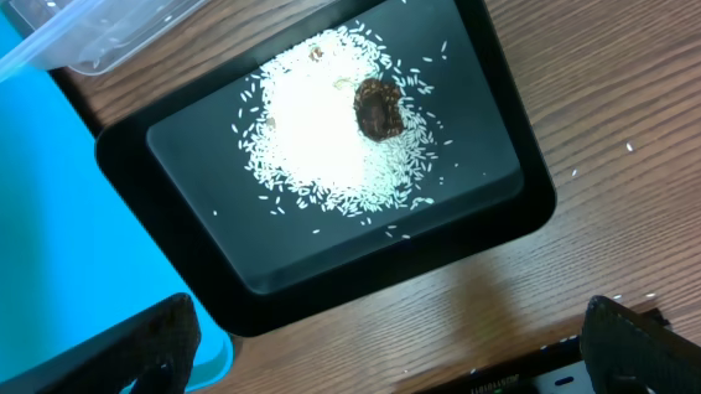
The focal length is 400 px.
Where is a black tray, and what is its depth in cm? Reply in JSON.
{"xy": [269, 274], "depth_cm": 34.3}
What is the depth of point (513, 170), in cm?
30.0
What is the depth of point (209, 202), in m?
0.321
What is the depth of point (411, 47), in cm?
27.2
